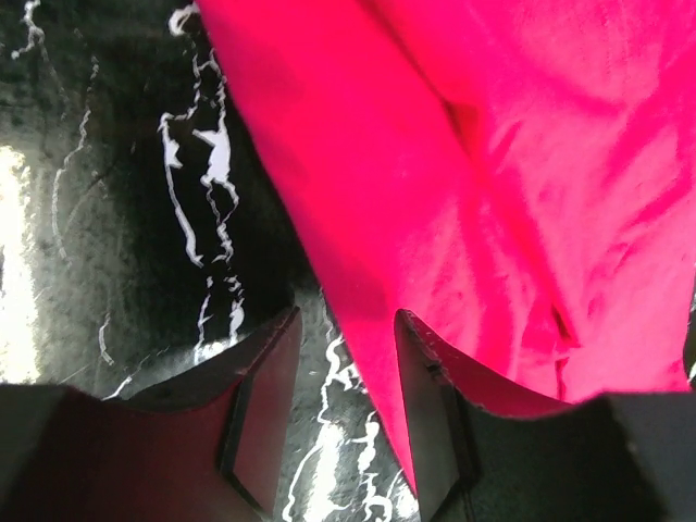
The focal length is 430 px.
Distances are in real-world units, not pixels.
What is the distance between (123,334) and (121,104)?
67 mm

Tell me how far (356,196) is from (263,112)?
0.125 feet

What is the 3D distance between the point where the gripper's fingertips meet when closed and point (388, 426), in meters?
0.069

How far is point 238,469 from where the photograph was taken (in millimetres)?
81

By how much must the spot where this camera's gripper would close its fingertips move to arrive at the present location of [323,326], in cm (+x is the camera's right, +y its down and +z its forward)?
(-0.8, 0.4, 1.2)

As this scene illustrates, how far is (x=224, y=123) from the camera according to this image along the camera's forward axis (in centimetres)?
12.0

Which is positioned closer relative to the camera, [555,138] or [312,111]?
[312,111]

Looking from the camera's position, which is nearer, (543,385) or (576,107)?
(576,107)

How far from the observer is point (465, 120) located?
14.7cm

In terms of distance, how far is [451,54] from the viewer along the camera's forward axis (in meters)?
0.132

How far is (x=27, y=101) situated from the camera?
0.100 metres

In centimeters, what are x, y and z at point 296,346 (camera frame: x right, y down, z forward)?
(-1.9, 3.0, 15.4)

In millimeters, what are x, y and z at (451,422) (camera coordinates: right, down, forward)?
(18, 27, 72)

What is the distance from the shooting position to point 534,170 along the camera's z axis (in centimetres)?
16.7

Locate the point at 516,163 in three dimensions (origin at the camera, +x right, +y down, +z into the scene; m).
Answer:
(0.063, -0.038, 0.160)

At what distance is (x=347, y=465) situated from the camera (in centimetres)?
19.6

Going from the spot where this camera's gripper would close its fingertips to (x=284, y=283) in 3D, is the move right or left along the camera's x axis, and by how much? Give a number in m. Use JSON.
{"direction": "left", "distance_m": 0.021}

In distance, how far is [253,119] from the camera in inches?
4.71

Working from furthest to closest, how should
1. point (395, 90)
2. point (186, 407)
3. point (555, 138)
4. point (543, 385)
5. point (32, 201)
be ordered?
point (543, 385) > point (555, 138) > point (395, 90) > point (32, 201) > point (186, 407)

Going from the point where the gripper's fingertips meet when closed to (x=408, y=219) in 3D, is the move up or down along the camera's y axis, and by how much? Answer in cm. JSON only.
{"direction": "up", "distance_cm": 3.5}

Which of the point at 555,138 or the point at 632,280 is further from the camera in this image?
the point at 632,280

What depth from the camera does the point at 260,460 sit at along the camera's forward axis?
0.100 meters

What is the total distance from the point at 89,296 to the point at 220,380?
6.4cm

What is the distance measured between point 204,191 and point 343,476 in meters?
0.146

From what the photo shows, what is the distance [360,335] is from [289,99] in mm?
88

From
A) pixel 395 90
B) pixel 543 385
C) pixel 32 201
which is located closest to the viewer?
pixel 32 201

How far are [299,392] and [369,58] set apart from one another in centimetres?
12.2
